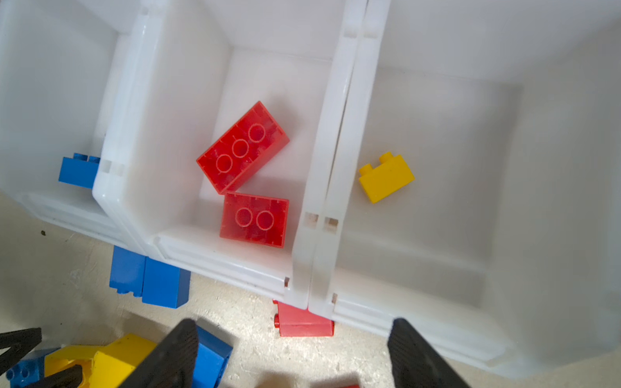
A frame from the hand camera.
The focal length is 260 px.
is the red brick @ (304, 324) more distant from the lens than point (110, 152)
Yes
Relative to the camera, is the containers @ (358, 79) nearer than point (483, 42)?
Yes
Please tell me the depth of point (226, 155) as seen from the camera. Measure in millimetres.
Around 192 millimetres.
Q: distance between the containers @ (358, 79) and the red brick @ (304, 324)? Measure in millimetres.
That's roughly 154 millimetres.
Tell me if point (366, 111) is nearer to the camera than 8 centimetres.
No
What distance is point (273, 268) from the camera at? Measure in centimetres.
The depth is 16.7 centimetres.
